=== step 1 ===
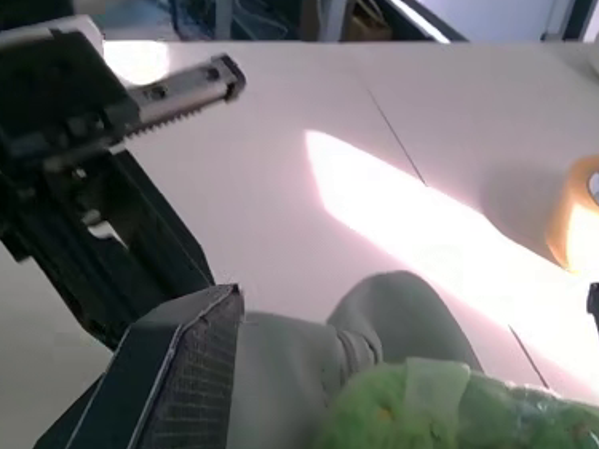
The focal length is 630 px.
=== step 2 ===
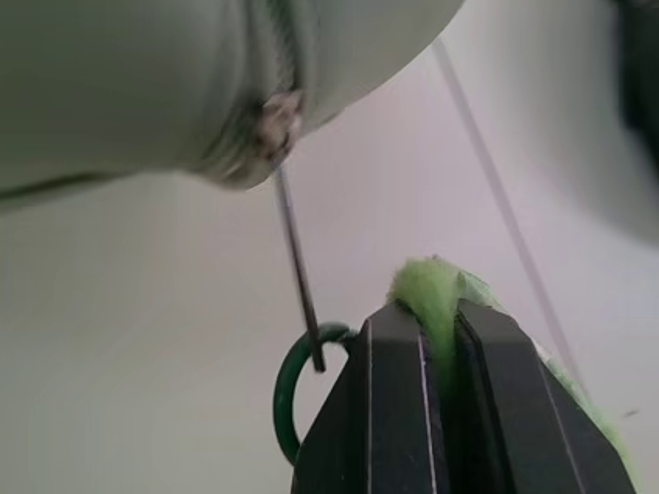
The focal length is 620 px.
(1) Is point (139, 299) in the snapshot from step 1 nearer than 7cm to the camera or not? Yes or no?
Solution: no
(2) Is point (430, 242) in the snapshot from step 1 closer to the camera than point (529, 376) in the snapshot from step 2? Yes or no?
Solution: no
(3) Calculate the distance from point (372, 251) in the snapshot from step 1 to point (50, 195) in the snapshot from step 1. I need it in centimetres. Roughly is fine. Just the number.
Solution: 26
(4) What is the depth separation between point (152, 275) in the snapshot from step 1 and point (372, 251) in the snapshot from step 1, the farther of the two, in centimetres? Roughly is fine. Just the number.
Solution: 23
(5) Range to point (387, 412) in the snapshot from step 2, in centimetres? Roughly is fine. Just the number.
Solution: 6
